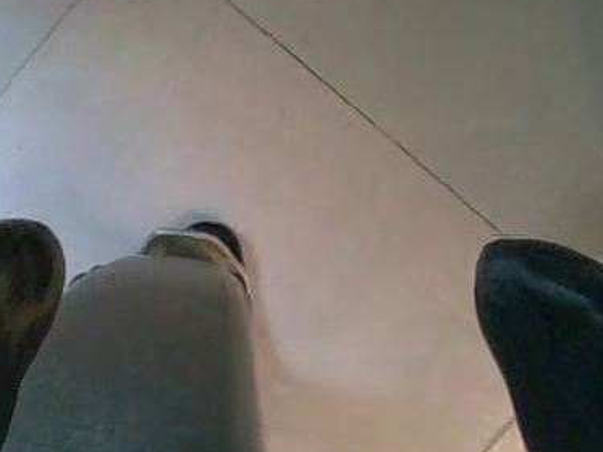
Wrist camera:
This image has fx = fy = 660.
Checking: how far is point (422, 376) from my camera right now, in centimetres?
64.1 centimetres
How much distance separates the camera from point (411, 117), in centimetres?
63.1 centimetres
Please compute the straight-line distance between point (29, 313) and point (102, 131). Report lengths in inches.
21.4 inches
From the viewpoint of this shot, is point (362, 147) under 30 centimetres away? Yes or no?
no
